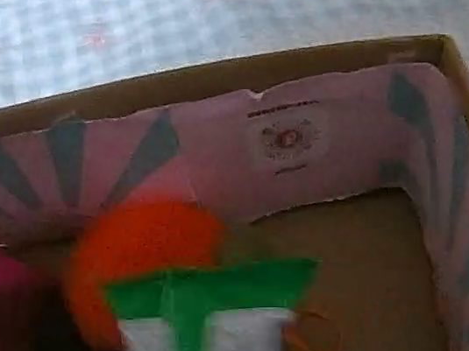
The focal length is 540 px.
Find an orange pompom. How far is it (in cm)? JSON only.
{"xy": [146, 237], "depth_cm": 20.2}
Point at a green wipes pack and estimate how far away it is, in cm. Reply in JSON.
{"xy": [204, 348], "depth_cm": 16.6}
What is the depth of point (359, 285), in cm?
21.8
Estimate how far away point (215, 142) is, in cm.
19.2
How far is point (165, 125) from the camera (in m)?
0.18
